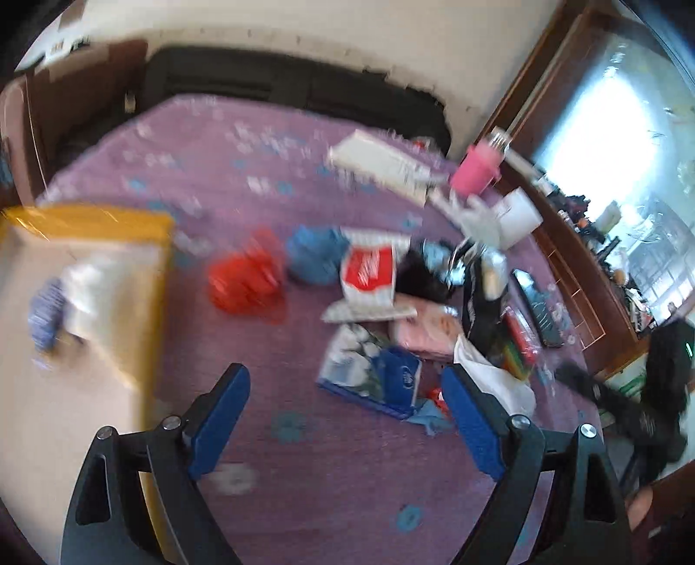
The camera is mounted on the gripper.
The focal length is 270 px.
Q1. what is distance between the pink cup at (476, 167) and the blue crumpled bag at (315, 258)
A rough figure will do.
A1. 47 cm

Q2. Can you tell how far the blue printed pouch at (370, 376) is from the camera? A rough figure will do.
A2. 18 cm

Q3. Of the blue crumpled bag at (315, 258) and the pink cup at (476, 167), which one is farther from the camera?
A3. The pink cup

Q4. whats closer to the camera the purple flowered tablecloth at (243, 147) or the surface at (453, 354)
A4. The surface at (453, 354)

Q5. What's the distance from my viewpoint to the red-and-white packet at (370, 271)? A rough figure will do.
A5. 22 cm

